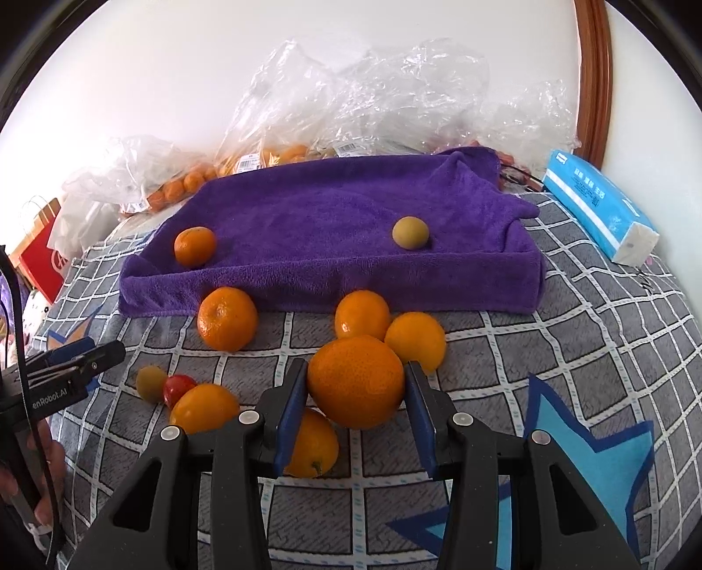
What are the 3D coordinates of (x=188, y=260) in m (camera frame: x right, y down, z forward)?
(-0.151, -0.035, 0.207)

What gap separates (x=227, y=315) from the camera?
0.476ft

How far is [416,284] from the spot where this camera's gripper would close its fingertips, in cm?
6.3

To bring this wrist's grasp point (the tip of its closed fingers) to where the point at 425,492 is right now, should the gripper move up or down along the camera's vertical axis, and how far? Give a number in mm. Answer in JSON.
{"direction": "down", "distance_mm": 49}

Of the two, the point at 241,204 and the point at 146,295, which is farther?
the point at 241,204

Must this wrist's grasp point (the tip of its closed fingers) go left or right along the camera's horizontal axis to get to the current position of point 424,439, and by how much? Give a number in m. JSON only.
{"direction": "right", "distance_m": 0.020}

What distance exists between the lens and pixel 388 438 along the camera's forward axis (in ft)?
0.383

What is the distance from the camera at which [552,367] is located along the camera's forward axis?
0.419 ft

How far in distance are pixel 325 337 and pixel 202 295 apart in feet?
0.298

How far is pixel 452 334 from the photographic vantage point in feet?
0.508

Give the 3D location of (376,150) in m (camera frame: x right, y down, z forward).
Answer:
(0.026, -0.196, 0.316)

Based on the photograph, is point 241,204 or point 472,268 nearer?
point 472,268

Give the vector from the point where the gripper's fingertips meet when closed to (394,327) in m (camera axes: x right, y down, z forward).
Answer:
(0.018, -0.022, 0.006)

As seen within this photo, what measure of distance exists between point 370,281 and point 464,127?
0.279 m

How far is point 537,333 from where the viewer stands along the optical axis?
0.483 ft

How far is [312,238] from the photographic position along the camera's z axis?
0.764ft

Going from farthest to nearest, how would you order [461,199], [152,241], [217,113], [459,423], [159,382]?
[217,113] → [461,199] → [152,241] → [159,382] → [459,423]

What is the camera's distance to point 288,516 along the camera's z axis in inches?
3.48

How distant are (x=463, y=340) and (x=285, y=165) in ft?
0.937

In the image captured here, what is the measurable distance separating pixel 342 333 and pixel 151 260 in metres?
0.195

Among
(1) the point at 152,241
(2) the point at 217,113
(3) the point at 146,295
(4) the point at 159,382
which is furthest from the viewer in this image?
(2) the point at 217,113

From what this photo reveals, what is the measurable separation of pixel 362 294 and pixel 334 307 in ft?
0.087

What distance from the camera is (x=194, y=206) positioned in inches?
10.49

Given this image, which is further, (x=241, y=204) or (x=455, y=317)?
(x=241, y=204)

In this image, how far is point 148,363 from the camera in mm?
151

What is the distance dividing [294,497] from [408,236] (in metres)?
0.184

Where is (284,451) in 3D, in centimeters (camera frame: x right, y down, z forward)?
(-2.1, 4.5, 6.8)
